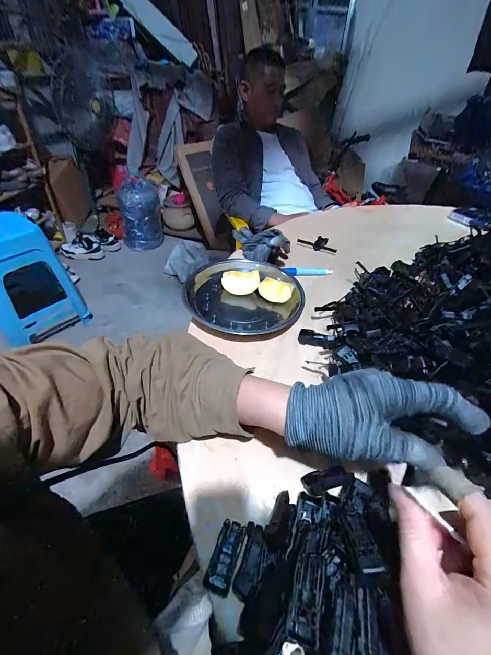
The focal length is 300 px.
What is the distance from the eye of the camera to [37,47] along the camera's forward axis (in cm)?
188.7

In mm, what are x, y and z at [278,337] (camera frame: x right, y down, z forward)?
(47, 15, 429)

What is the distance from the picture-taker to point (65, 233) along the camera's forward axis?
220.4cm

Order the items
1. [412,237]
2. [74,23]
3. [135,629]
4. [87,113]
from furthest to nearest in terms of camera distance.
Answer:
[87,113]
[74,23]
[412,237]
[135,629]

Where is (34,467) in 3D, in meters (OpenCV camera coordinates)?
(-0.163, 0.108, 0.228)

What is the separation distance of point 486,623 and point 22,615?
0.475 m

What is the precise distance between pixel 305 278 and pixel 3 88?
212.4cm

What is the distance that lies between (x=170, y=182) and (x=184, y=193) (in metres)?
0.165

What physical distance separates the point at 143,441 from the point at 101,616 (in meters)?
0.742

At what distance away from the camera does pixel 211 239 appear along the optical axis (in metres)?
2.668

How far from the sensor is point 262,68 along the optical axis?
6.425 feet

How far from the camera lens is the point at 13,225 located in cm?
123.2

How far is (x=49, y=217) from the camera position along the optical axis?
83.02 inches

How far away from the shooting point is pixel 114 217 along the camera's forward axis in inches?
100.83

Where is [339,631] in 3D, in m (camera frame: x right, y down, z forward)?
(0.056, 0.181, 0.176)

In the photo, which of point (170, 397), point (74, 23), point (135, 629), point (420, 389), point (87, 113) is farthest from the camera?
point (87, 113)

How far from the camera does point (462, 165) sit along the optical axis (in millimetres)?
1965

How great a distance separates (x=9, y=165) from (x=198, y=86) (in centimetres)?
134.2

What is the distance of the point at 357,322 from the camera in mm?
384

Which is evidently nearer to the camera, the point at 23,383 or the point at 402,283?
the point at 23,383

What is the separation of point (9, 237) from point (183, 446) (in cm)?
135.8

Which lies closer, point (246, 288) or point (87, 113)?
point (246, 288)
